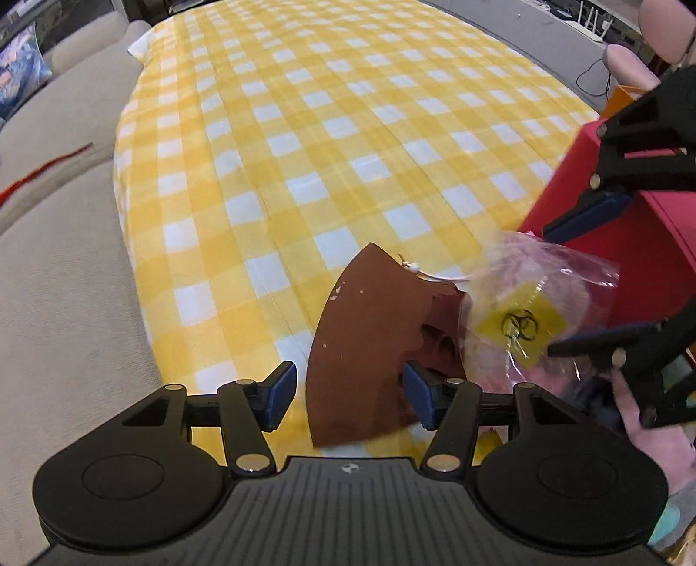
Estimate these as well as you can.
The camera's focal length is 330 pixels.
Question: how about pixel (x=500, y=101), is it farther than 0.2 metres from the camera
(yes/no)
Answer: Yes

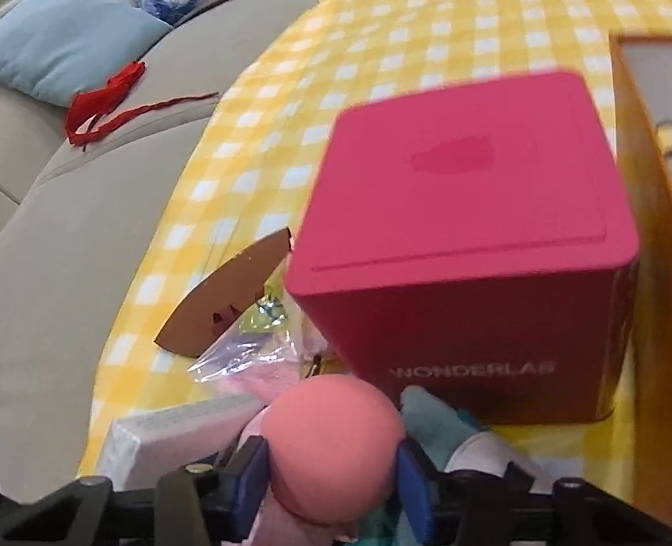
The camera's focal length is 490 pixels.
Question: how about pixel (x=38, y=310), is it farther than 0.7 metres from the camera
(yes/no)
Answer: No

